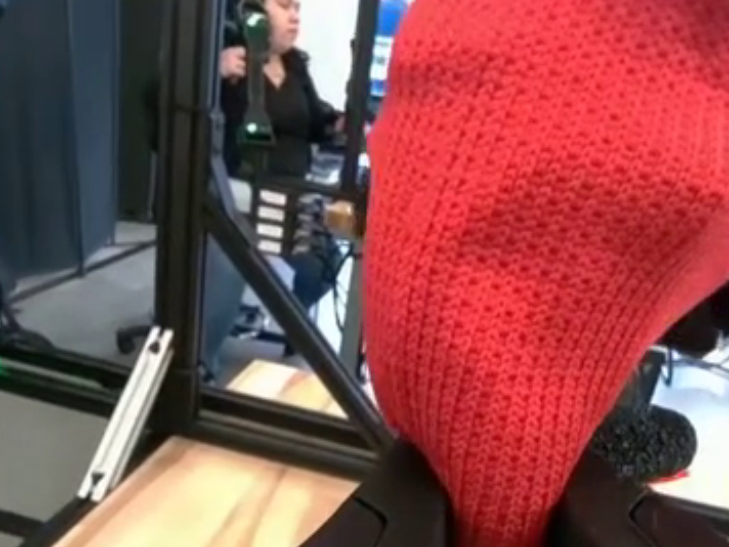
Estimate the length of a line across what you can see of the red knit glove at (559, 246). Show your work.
Real size ≈ 4.4 cm
Endpoints: (371, 166), (695, 305)
Apparent size = √((695 − 371)² + (305 − 166)²) = 353 px
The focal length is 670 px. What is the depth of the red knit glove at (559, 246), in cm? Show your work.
Distance from the camera = focal length × real size ÷ apparent size = 670 × 4.4 ÷ 353 = 8.4 cm
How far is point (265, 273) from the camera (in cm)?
56.1
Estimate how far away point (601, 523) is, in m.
0.071
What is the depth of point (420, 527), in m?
0.068
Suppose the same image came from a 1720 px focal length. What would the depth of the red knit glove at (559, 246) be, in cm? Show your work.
Distance from the camera = focal length × real size ÷ apparent size = 1720 × 4.4 ÷ 353 = 21.4 cm
